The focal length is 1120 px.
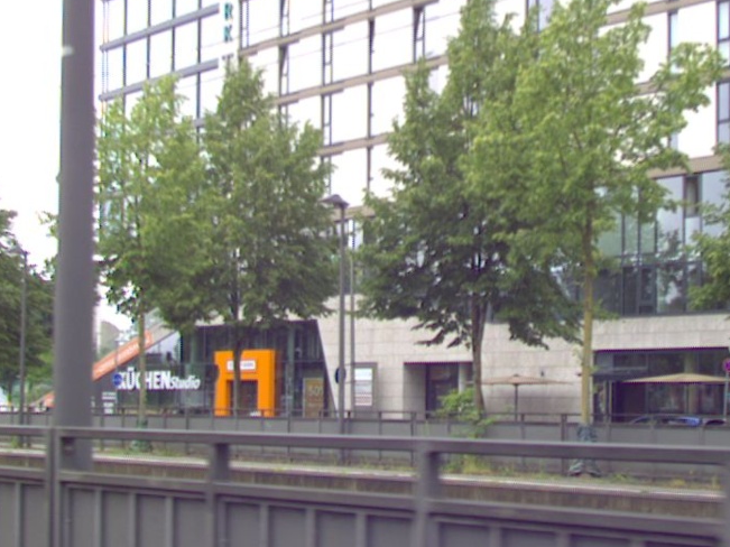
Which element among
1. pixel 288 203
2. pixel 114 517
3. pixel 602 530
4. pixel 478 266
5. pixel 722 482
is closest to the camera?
pixel 602 530

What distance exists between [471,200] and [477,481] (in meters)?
14.6

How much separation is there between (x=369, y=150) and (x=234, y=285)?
59.7ft

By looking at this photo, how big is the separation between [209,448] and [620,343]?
24812 mm

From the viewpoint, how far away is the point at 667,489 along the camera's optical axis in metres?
13.6

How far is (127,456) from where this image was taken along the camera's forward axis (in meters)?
21.3

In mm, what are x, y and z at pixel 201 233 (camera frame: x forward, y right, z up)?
(21633, -3160, 720)

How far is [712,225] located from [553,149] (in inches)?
507

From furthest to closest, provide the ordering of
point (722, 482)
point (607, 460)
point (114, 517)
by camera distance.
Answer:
1. point (607, 460)
2. point (722, 482)
3. point (114, 517)

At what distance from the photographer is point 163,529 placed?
11.7 meters

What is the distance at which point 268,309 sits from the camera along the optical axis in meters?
35.8

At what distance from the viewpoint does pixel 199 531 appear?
11436mm

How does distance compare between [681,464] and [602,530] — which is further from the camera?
[681,464]

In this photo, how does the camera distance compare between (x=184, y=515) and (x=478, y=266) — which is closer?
(x=184, y=515)

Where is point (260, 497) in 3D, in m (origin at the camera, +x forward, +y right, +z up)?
(15.63, -1.49, -3.08)

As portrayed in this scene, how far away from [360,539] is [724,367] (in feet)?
92.4

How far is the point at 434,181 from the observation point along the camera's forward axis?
29820 millimetres

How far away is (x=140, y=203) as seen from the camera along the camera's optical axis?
71.1 feet

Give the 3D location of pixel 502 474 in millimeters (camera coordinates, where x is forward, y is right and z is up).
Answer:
(16180, 2004, -2856)

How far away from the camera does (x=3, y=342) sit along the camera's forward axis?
49535 mm

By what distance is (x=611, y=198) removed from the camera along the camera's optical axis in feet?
53.4

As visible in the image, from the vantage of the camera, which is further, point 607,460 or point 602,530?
point 607,460

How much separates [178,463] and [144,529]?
283 inches
